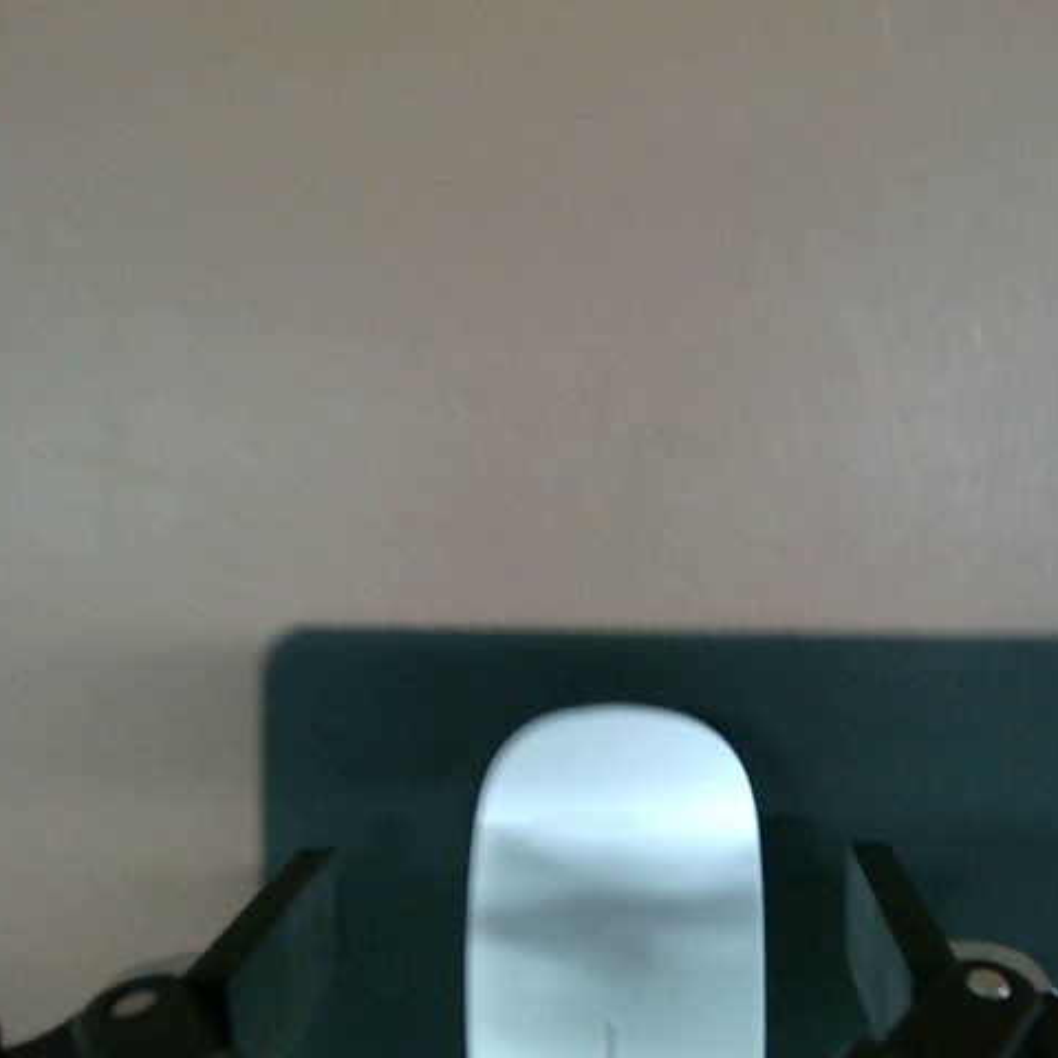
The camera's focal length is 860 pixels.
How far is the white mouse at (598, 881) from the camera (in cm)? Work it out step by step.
Physical size: about 5.8 cm
Endpoints: (468, 881), (763, 881)
Apparent size = 763 - 468 = 295 px
Distance = focal length * physical size / apparent size = 860 * 5.8 / 295 = 16.9 cm
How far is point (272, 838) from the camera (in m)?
0.189
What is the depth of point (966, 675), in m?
0.174
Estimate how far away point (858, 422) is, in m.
0.176
